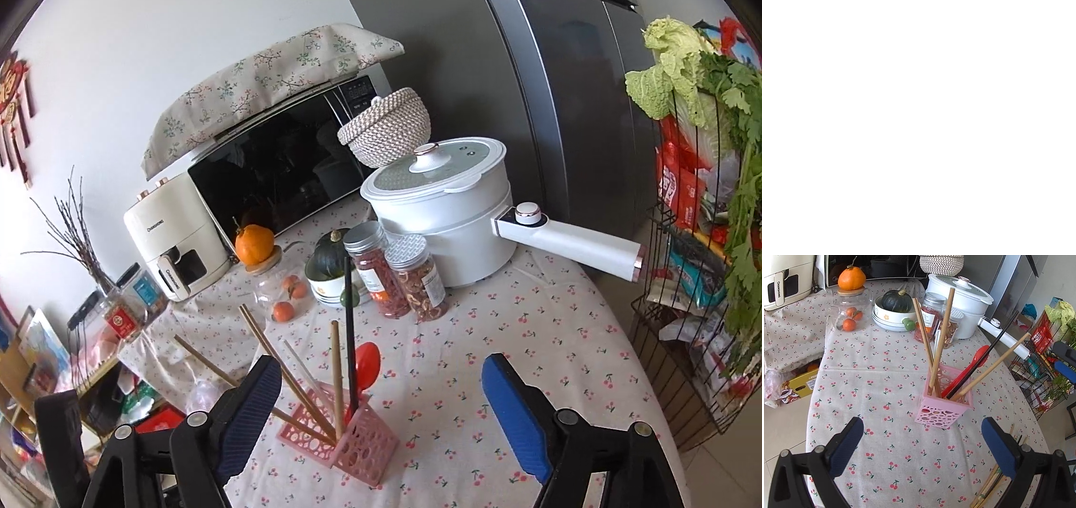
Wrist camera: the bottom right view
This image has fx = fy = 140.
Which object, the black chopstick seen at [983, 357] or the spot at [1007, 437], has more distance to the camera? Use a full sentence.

Comparing the spot at [1007, 437] and the black chopstick seen at [983, 357], the more distant object is the black chopstick seen at [983, 357].

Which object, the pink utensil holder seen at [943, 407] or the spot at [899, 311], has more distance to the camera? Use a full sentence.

Comparing the spot at [899, 311] and the pink utensil holder seen at [943, 407], the more distant object is the spot at [899, 311].

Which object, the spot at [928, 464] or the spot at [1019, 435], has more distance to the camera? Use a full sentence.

Comparing the spot at [1019, 435] and the spot at [928, 464], the more distant object is the spot at [1019, 435].

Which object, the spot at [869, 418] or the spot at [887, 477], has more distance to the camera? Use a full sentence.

Comparing the spot at [887, 477] and the spot at [869, 418], the more distant object is the spot at [869, 418].

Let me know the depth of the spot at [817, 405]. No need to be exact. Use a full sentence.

The estimated depth of the spot at [817, 405] from the camera is 24 cm.

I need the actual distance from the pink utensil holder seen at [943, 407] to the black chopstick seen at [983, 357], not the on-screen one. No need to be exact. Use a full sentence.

The black chopstick seen at [983, 357] lies at a distance from the pink utensil holder seen at [943, 407] of about 10 cm.

